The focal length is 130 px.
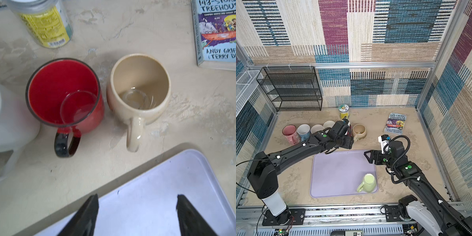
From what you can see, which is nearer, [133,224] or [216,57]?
[133,224]

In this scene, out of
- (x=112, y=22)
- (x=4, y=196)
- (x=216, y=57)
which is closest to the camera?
(x=4, y=196)

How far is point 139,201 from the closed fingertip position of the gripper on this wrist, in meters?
0.152

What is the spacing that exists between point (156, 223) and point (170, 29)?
384 mm

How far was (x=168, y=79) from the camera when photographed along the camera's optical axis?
17.9cm

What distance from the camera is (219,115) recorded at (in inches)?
9.99

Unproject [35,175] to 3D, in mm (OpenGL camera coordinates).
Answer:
(-129, -87, -239)

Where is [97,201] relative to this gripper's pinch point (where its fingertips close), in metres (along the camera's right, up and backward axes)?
(-0.027, -0.005, -0.001)

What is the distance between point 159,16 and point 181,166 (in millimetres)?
335

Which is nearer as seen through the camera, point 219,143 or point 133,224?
point 133,224

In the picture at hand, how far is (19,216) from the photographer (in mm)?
226

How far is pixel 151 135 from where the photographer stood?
0.814 ft

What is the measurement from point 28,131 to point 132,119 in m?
0.150

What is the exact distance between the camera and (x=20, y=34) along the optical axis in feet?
0.998

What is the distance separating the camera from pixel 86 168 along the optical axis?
0.238 m

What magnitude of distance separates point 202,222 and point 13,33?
0.412m

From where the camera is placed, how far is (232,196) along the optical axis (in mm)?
218

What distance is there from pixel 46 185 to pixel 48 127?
0.088 meters

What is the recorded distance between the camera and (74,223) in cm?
7.0

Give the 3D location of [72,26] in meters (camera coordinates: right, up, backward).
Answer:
(-0.099, 0.192, -0.309)

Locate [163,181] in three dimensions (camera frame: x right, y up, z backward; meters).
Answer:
(0.082, -0.105, -0.226)

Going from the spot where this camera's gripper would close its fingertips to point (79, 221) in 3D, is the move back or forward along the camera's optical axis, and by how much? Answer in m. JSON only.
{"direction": "back", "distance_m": 0.024}

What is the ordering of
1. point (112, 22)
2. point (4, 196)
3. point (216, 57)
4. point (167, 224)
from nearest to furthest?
1. point (167, 224)
2. point (4, 196)
3. point (216, 57)
4. point (112, 22)

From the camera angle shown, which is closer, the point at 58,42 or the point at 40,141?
the point at 40,141

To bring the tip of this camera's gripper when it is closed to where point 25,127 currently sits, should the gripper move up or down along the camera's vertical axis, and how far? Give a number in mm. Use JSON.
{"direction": "up", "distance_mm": 36}

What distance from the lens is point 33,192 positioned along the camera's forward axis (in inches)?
9.19

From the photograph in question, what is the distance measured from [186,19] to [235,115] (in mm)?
257
